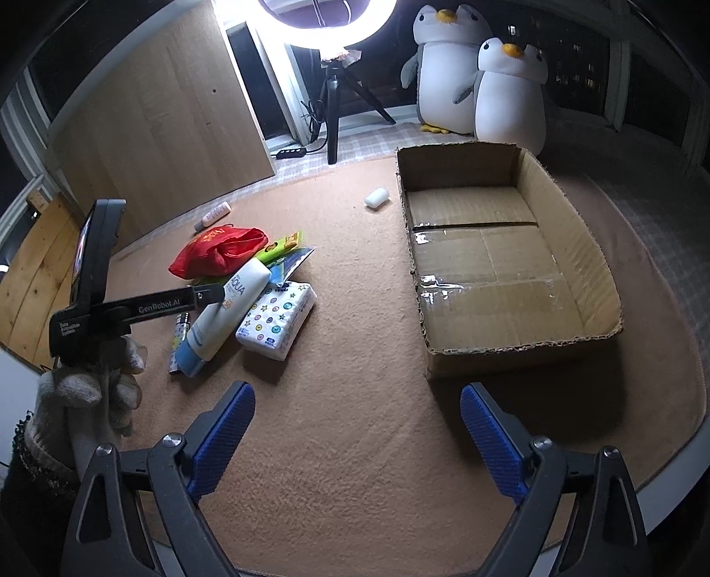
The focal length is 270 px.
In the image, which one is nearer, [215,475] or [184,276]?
[215,475]

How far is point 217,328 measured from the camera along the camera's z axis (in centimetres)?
25.3

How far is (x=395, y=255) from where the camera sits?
0.292 meters

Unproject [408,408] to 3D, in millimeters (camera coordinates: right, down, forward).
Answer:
(42, 81, 209)

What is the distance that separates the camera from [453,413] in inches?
7.76

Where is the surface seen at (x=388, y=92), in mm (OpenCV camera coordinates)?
(71, -482, 471)

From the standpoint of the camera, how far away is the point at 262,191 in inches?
17.12

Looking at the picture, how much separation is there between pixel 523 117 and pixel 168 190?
2.200ft

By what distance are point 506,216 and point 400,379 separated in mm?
231

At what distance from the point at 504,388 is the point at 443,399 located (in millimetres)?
53

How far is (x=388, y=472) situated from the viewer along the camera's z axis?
184 millimetres

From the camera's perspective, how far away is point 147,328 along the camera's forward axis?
333 millimetres

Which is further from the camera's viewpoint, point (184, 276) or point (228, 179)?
point (228, 179)

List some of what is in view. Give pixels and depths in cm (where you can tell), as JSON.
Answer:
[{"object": "thin patterned stick", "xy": [180, 337]}, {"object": "tube", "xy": [222, 320], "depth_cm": 25.4}, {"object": "open cardboard box", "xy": [502, 262], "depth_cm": 25.3}, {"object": "ring-light tripod", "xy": [333, 111]}, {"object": "patterned tissue pack", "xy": [278, 320], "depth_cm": 24.4}]

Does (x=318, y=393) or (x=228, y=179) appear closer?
(x=318, y=393)

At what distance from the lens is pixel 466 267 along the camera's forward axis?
0.852 feet

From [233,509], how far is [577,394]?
32.7 centimetres

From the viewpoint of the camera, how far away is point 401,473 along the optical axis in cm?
18.2
